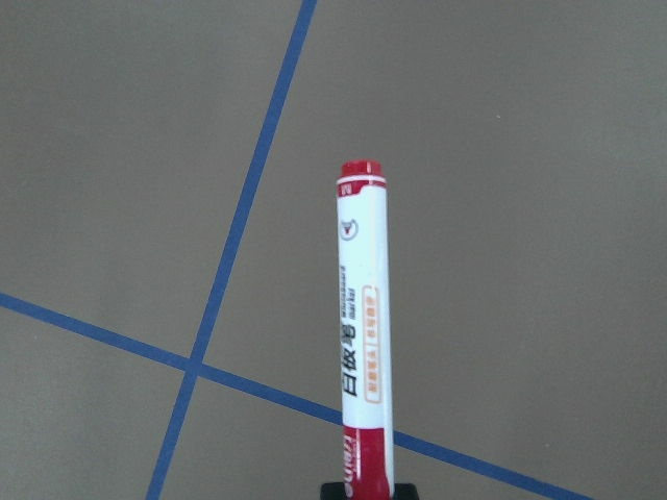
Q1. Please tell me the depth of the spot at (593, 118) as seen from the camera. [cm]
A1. 33.3

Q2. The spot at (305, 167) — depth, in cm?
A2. 34.8

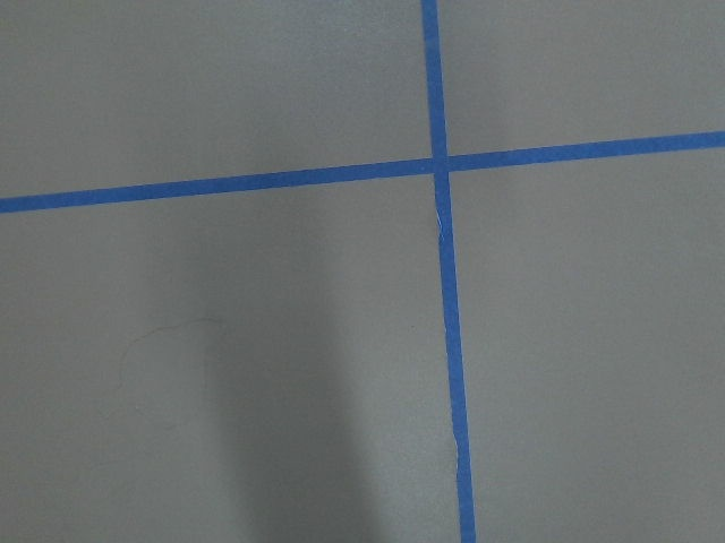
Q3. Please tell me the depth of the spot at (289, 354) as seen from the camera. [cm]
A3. 35.6

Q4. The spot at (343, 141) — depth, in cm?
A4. 34.6

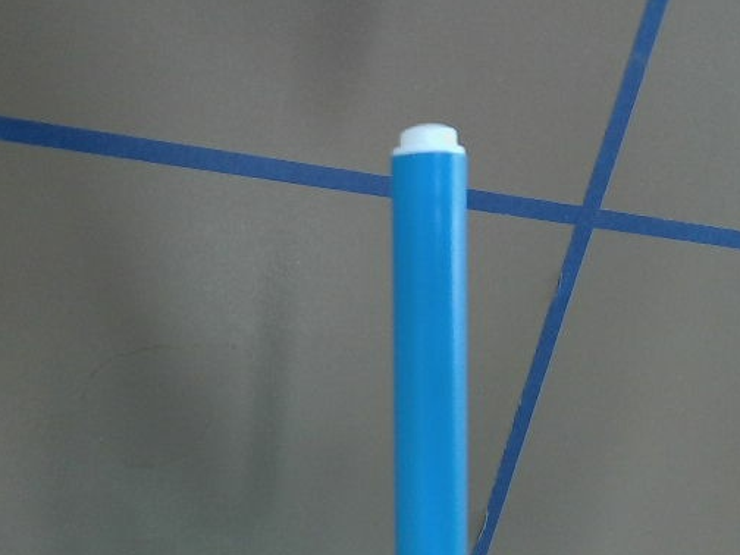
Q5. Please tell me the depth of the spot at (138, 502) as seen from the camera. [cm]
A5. 35.8

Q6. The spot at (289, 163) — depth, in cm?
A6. 30.0

